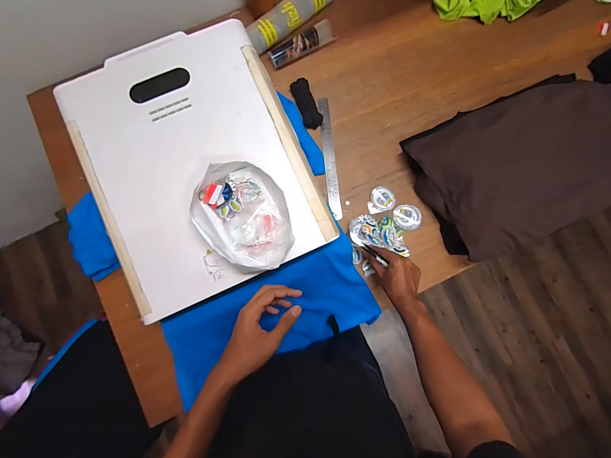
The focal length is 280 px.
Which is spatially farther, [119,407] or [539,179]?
[119,407]

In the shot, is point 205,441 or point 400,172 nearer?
point 205,441

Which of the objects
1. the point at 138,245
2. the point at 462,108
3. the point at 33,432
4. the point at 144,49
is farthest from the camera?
the point at 33,432

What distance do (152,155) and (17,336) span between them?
5.192 ft

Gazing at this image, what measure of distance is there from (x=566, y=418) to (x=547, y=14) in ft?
5.919

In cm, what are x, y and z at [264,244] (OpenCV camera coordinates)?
(-7.7, 2.9, 52.3)

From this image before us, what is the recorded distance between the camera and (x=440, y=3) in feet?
2.546

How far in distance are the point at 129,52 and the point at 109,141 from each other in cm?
19.7

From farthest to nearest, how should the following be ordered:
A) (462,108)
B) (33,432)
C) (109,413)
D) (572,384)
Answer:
1. (572,384)
2. (109,413)
3. (33,432)
4. (462,108)

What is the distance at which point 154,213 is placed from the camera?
1.767 ft

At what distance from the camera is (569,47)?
30.28 inches

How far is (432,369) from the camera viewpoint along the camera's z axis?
44.2 cm

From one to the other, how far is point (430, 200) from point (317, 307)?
38.0 centimetres

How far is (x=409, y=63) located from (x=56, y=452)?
1.637m

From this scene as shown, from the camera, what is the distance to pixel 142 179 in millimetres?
545

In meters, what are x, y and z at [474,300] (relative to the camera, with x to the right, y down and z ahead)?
(0.888, 0.373, 1.473)

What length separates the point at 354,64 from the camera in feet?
2.531

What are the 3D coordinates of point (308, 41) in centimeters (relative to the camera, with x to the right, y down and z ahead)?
(0.8, -48.9, 73.4)

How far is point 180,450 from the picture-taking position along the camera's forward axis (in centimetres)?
35.3

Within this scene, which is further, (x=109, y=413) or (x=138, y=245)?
(x=109, y=413)

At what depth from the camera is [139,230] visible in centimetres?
53.3

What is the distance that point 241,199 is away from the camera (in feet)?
1.733

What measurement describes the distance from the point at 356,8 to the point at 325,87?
24.7cm
